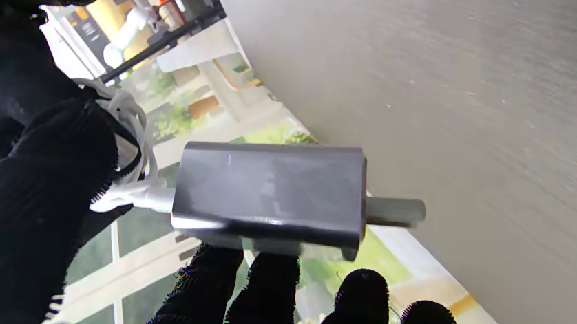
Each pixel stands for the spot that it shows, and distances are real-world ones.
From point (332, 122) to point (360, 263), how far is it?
8.02 inches

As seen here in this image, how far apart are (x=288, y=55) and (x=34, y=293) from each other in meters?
0.577

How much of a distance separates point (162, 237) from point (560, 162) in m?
0.525

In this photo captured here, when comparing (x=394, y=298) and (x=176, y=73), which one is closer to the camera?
(x=394, y=298)

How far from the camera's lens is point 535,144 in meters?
0.236

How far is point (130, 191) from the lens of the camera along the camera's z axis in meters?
0.139

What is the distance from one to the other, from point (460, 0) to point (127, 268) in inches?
21.92

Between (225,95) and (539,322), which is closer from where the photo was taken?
(539,322)

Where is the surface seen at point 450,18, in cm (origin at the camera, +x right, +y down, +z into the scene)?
(9.4, -8.5, 23.6)

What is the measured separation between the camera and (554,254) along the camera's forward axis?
0.281 m

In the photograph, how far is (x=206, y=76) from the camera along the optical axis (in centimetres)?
100.0

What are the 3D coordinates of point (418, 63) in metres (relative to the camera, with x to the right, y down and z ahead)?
(0.094, -0.073, 0.292)

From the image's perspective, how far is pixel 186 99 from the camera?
0.943 m

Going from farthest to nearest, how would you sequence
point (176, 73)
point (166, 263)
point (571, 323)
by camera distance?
1. point (176, 73)
2. point (166, 263)
3. point (571, 323)

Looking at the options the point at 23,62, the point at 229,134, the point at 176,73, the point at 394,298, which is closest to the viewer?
the point at 23,62

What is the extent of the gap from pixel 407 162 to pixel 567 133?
0.674ft

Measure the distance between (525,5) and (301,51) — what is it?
0.353 metres

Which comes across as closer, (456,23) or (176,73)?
(456,23)

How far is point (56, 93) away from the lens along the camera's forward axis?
0.129m

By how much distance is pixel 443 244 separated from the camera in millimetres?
452

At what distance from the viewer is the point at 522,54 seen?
20.6 cm

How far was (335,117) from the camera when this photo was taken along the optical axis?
0.555 meters

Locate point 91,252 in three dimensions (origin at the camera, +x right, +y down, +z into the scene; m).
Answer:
(-0.339, 0.158, 0.611)
